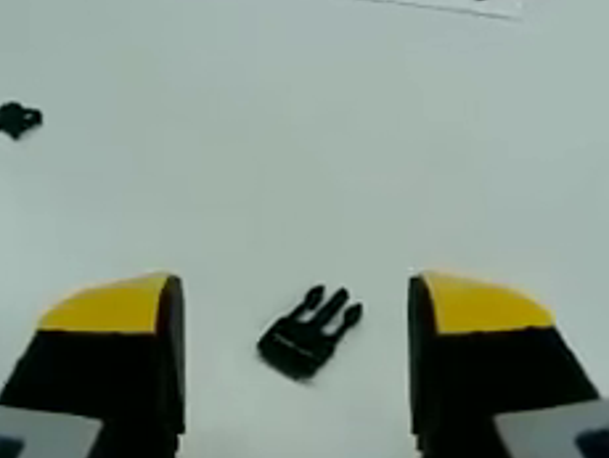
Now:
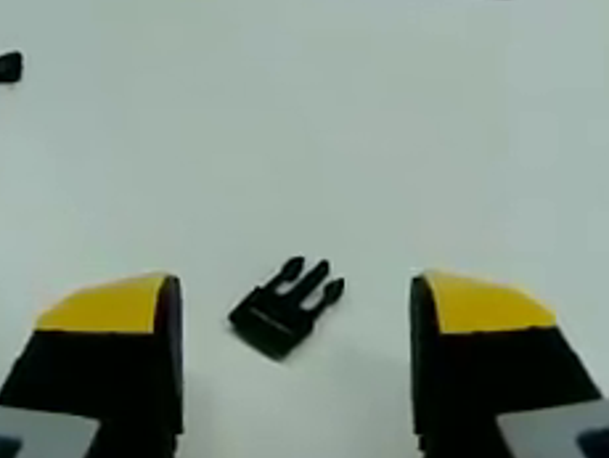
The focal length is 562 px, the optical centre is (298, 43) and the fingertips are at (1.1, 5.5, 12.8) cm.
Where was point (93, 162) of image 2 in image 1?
[112, 203]
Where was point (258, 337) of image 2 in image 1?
[283, 362]
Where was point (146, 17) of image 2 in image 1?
[159, 61]
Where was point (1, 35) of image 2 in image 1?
[17, 87]
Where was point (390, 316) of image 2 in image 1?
[403, 335]
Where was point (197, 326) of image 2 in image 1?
[226, 353]
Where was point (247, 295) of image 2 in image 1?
[273, 324]
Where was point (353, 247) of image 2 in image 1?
[363, 268]
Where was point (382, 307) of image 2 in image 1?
[394, 327]
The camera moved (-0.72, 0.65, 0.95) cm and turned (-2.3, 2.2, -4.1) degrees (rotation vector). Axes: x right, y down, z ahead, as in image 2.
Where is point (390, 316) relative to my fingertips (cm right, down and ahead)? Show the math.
In image 1: (403, 335)
Lens distortion: noticeable, but triangulation still works here
With the camera's turn undone = (403, 335) rotated by (2.3, -2.2, 4.1) degrees = (359, 311)
Parallax in x = 359 - 390 = -31 px
Pixels from centre = 359 - 298 = 61 px
Depth = (focal length × move right - pixels from centre × move ahead) / parallax = (562 × (-0.72) - 61 × 0.95) / (-31) = (-404.64 - 57.95) / (-31) = -462.59 / (-31) = 14.9 cm
Right of the camera ≈ 2.7 cm
Down from the camera ≈ 8.0 cm
Offset = (right, down, depth) - fingertips = (2.7, 8.0, 14.9) - (1.1, 5.5, 12.8) = (1.6, 2.5, 2.1) cm
Between the fingers? no
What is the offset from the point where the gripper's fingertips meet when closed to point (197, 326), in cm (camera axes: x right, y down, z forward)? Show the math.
In image 1: (226, 353)
Lens distortion: too large to triangulate
Depth ≈ 14.1 cm
Right of the camera ≈ -2.8 cm
Down from the camera ≈ 7.9 cm
Offset = (right, down, depth) - fingertips = (-2.8, 7.9, 14.1) - (1.1, 5.5, 12.8) = (-3.9, 2.4, 1.3) cm
Between the fingers? no
